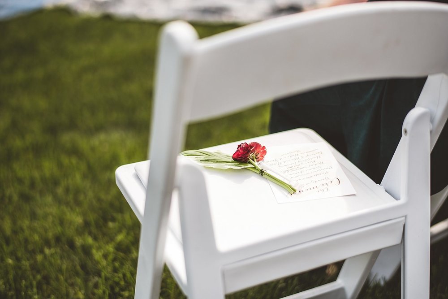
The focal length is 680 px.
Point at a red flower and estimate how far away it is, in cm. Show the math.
Pixel: (249, 152)
Edges: (231, 156), (265, 149)
Apparent size = √((265 − 231)² + (156 − 149)²) = 35 px
Real size ≈ 5.7 cm
Depth = focal length × real size ÷ apparent size = 680 × 5.7 ÷ 35 = 110.7 cm
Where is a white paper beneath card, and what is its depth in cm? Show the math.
Pixel: (308, 172)
Edges: (264, 159), (354, 188)
Apparent size = √((354 − 264)² + (188 − 159)²) = 95 px
Real size ≈ 15.4 cm
Depth = focal length × real size ÷ apparent size = 680 × 15.4 ÷ 95 = 110.2 cm
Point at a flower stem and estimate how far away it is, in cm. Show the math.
Pixel: (271, 177)
Edges: (248, 161), (295, 192)
Apparent size = √((295 − 248)² + (192 − 161)²) = 56 px
Real size ≈ 9.0 cm
Depth = focal length × real size ÷ apparent size = 680 × 9.0 ÷ 56 = 109.3 cm
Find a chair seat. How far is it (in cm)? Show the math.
Pixel: (261, 209)
Edges: (131, 207), (396, 202)
Apparent size = √((396 − 131)² + (207 − 202)²) = 265 px
Real size ≈ 39.6 cm
Depth = focal length × real size ÷ apparent size = 680 × 39.6 ÷ 265 = 101.6 cm
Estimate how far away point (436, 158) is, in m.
1.181
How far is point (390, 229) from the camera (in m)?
0.971
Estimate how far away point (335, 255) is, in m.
0.957
